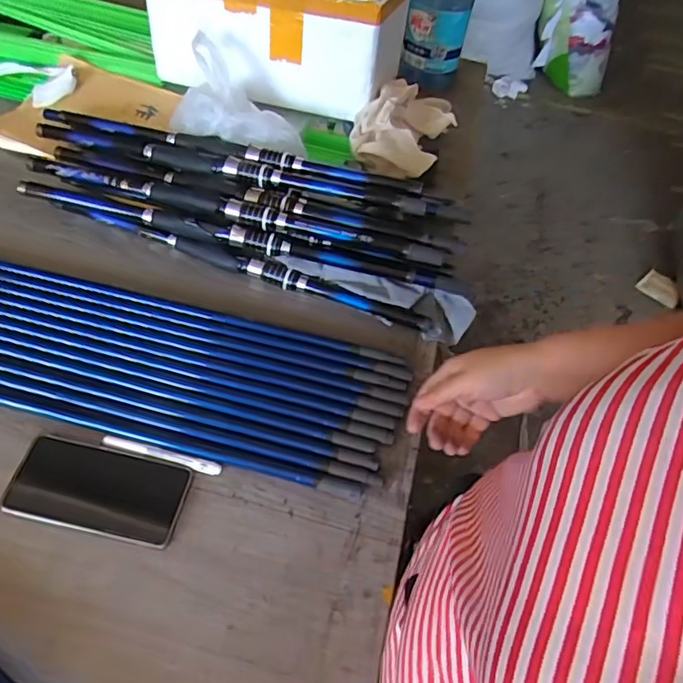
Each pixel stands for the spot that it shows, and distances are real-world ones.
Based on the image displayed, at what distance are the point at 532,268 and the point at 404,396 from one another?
1.400m

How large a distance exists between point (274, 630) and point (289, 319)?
310 mm

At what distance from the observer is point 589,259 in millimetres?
1865

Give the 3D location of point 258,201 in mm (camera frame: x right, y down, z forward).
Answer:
(-102, -173, 658)

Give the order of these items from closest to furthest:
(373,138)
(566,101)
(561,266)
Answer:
1. (373,138)
2. (561,266)
3. (566,101)

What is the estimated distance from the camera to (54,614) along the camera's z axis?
0.477 meters

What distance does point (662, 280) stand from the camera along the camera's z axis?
176.5 cm

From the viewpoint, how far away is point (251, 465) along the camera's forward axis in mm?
552

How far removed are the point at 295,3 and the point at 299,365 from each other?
1.529 ft

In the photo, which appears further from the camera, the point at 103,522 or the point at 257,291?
the point at 257,291

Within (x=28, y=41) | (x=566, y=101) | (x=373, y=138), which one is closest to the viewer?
(x=373, y=138)

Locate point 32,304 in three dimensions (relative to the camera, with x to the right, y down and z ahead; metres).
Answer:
(-0.358, -0.043, 0.629)

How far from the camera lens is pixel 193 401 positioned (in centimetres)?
58.0

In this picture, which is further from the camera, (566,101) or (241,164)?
(566,101)

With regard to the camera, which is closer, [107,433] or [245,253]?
[107,433]

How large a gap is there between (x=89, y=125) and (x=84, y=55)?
0.192 m

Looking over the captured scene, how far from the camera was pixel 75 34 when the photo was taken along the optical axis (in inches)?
34.83

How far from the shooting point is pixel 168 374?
23.35 inches

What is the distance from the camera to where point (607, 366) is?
45.5 centimetres

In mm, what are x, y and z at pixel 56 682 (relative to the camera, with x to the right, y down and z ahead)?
(-227, 270, 454)

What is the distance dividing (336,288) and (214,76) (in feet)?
1.072

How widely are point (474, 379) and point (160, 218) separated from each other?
0.433 m

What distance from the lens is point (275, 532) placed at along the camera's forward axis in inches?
20.96
